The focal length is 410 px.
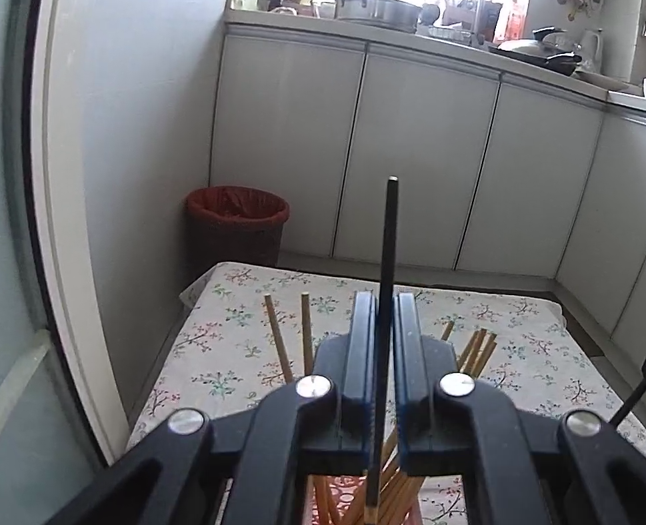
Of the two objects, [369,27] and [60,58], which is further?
[369,27]

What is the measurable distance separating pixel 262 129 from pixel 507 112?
709 mm

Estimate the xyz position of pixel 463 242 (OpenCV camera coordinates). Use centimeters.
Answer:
(43.9, -5.7, 123.9)

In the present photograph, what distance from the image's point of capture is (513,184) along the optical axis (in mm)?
1145

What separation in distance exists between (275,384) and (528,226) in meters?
1.072

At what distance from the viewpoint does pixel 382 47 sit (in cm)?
97.6

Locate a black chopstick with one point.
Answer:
[389,251]

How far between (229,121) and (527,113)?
0.870 meters

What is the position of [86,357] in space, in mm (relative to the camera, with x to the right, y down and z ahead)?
(-225, 96, 335)

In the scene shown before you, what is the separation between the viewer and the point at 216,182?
45.73 inches

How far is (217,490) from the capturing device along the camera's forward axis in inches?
2.85

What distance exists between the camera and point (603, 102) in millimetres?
1004

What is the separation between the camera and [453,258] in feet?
4.150

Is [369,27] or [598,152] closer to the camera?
[369,27]

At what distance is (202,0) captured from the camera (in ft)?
2.421

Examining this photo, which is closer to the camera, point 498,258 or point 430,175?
point 430,175

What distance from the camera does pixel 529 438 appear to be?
6.8 cm

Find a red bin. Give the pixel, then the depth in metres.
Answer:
[237,226], 0.900 metres

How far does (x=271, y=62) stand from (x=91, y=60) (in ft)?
2.200
